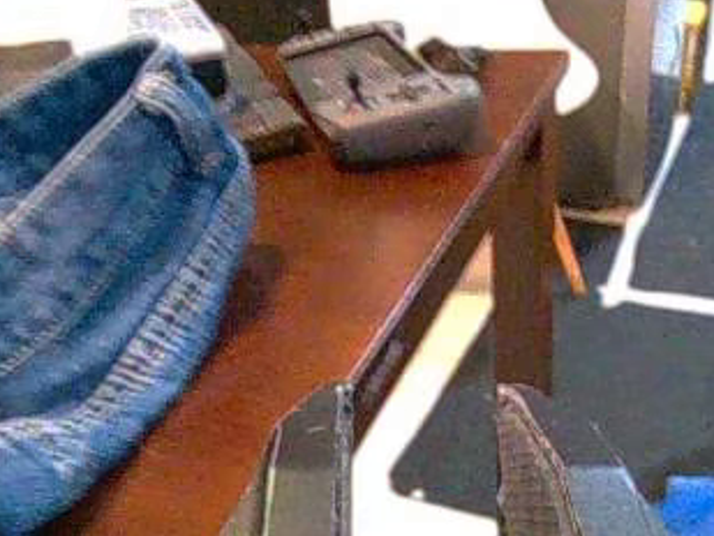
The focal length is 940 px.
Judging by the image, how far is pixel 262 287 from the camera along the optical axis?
1.275 feet

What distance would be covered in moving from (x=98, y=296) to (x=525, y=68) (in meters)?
0.403

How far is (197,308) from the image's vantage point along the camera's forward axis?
348mm

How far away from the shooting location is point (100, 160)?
0.330 meters

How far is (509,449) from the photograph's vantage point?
0.107 meters

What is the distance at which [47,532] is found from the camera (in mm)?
278

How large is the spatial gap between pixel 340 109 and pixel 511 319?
306mm

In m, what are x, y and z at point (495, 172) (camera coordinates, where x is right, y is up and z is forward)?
(0.074, 0.051, 0.504)

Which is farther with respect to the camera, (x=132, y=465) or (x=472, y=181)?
(x=472, y=181)

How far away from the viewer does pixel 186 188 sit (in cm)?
35.8

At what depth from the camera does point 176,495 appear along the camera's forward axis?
28.8cm

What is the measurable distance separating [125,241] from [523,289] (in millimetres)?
447

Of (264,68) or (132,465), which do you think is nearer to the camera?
(132,465)

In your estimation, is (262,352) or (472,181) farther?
(472,181)

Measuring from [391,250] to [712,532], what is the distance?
0.595 ft

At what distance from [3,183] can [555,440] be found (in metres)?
0.300

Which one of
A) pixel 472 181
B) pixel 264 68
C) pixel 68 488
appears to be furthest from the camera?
pixel 264 68

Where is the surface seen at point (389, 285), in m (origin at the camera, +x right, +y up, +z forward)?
(0.013, -0.007, 0.386)

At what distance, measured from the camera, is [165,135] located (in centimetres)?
34.8

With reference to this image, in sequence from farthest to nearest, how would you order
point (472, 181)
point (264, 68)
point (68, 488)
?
point (264, 68) → point (472, 181) → point (68, 488)

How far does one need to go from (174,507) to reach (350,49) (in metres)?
0.382

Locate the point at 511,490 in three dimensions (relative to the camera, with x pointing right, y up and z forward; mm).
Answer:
(18, -25, 106)

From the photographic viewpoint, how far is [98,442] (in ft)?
0.949
